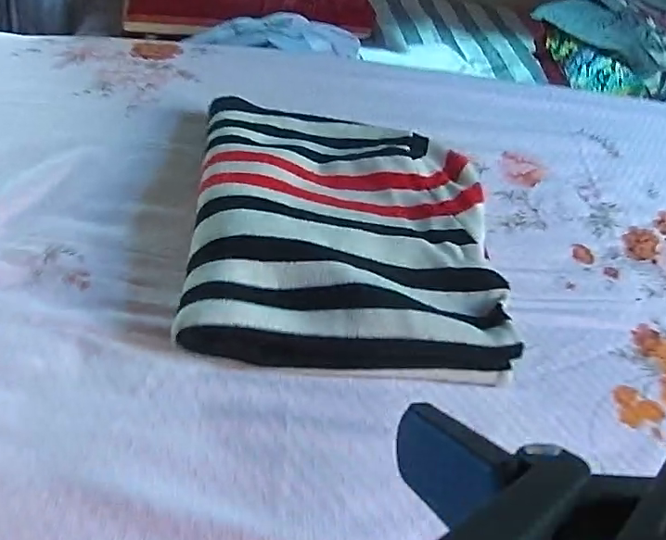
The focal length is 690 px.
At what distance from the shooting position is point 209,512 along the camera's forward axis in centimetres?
34.3

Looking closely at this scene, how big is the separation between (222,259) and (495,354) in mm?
186

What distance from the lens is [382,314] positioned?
426mm

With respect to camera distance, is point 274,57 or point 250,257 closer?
point 250,257

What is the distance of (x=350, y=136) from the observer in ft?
1.998

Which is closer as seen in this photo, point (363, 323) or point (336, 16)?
point (363, 323)

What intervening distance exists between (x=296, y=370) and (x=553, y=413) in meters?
0.172

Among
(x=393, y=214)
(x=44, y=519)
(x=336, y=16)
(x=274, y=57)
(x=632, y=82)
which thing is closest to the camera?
(x=44, y=519)

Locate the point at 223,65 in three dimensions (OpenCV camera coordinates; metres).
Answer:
(-0.123, -0.239, 0.771)

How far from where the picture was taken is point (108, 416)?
1.244 ft

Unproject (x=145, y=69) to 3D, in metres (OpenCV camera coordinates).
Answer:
(-0.208, -0.228, 0.736)

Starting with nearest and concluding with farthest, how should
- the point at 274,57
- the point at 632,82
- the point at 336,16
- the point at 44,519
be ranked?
the point at 44,519
the point at 274,57
the point at 632,82
the point at 336,16

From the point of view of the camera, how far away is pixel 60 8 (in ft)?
6.217

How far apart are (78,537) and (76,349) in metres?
0.136

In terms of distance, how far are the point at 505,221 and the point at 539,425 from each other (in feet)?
0.719

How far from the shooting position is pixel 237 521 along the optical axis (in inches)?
13.49

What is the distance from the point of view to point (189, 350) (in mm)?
425

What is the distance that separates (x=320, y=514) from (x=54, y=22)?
196.6 cm

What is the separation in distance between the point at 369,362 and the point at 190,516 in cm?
14.8

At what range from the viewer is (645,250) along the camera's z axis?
580 millimetres

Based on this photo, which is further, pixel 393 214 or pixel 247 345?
pixel 393 214

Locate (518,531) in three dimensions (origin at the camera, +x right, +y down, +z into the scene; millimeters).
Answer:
(25, 32, 80)

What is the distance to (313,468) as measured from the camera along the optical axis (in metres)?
0.377
